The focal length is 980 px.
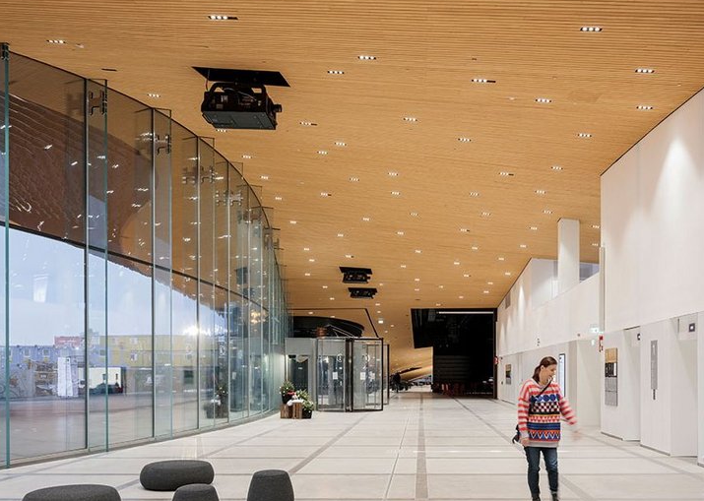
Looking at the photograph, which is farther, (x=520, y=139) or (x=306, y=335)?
(x=306, y=335)

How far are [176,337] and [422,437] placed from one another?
5488 millimetres

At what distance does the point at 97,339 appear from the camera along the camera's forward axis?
16345 mm

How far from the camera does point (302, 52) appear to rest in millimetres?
13444

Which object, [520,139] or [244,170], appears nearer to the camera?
[520,139]

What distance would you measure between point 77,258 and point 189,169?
5.83 m

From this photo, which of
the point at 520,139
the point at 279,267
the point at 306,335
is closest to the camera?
the point at 520,139

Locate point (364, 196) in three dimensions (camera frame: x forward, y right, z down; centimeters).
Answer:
(2595, 34, -144)

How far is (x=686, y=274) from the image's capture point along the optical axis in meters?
15.0

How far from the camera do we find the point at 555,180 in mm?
22281

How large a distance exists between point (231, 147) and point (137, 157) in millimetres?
3826

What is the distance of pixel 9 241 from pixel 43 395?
2.40 meters

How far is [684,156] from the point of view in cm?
1520

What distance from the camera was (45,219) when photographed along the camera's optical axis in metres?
15.2

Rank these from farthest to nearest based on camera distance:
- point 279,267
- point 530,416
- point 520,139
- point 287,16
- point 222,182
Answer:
point 279,267
point 222,182
point 520,139
point 287,16
point 530,416

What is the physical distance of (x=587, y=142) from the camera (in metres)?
18.2

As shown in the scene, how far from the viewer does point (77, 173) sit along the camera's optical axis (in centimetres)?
1598

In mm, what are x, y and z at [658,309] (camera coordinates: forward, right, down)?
(16622, 5283, 1020)

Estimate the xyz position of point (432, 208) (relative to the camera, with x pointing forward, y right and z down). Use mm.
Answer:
(26709, 2217, -1162)

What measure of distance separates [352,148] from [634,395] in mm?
7500

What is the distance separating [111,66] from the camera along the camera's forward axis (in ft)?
50.5

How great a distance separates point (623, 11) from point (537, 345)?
970 inches
